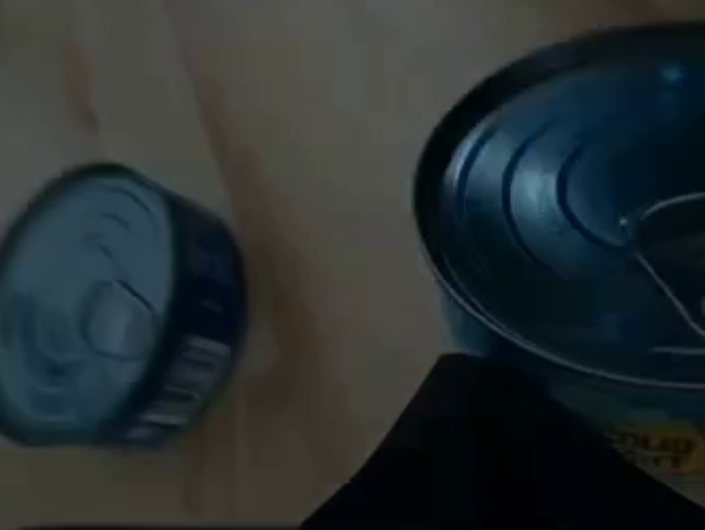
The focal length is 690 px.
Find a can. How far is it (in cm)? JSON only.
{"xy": [111, 295], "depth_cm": 19.8}
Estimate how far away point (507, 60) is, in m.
0.198
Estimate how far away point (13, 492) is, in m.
0.236
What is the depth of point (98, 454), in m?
0.224
